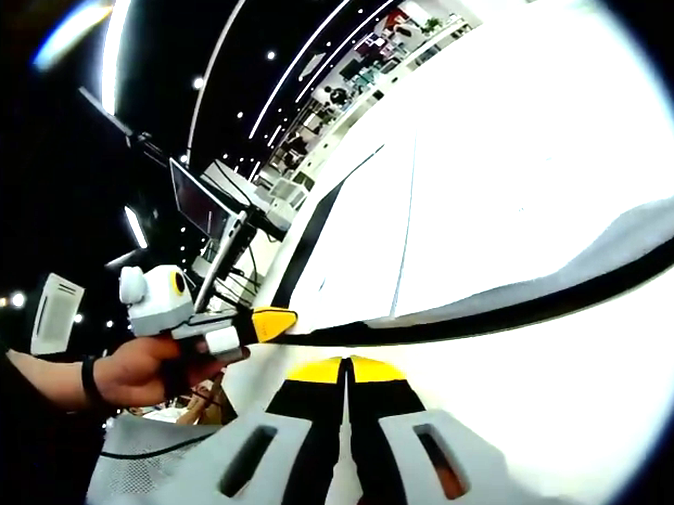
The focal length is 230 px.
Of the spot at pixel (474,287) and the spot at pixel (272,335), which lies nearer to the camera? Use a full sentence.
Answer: In this photo, of the spot at pixel (474,287) and the spot at pixel (272,335), the one closer to the camera is the spot at pixel (474,287).
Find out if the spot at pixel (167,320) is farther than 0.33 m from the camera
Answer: No
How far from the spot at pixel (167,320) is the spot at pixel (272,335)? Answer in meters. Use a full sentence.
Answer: As the crow flies, the spot at pixel (272,335) to the spot at pixel (167,320) is 0.110 m.
